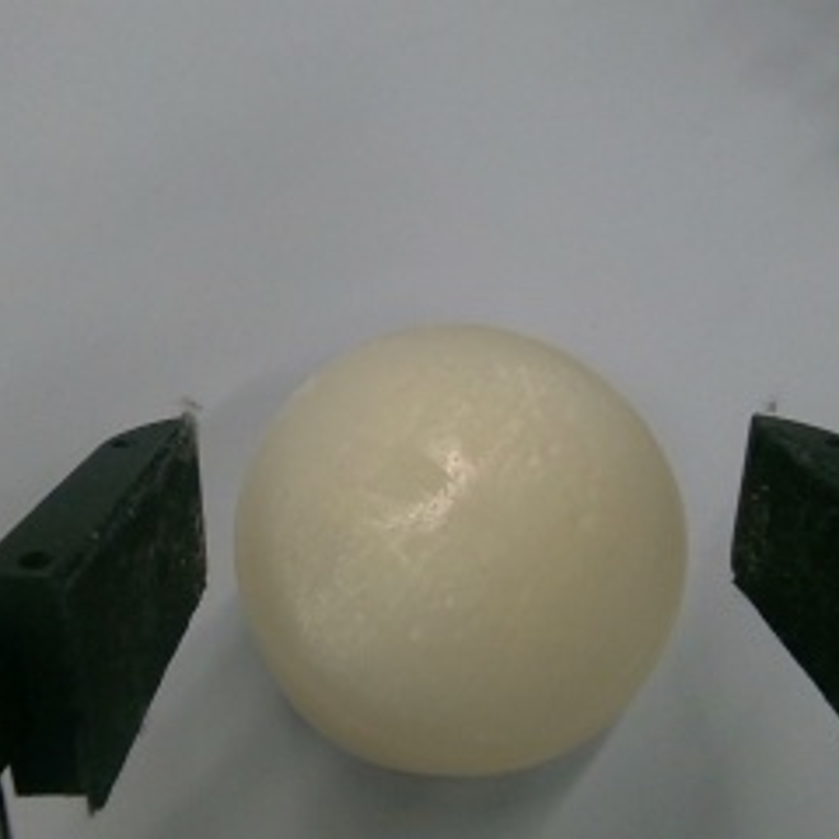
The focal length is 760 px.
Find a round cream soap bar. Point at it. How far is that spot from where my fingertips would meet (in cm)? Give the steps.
Where the fingertips would meet: at (456, 470), depth ≈ 11.4 cm
Round cream soap bar: at (459, 519), depth ≈ 10.4 cm
Forward = object depth − fingertip depth = 10.4 − 11.4 = -1.0 cm
Right of the fingertips ≈ 0.0 cm
Down from the fingertips ≈ 0.6 cm
Total distance = √(forward² + right² + down²) = √((-1.0)² + 0.0² + 0.6²) = 1.2 cm
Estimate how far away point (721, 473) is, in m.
0.15
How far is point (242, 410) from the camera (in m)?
0.15
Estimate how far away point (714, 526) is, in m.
0.14
